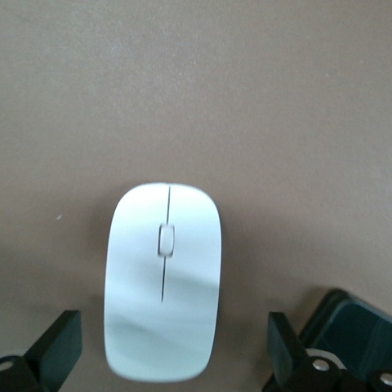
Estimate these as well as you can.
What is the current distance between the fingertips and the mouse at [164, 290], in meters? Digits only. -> 0.016
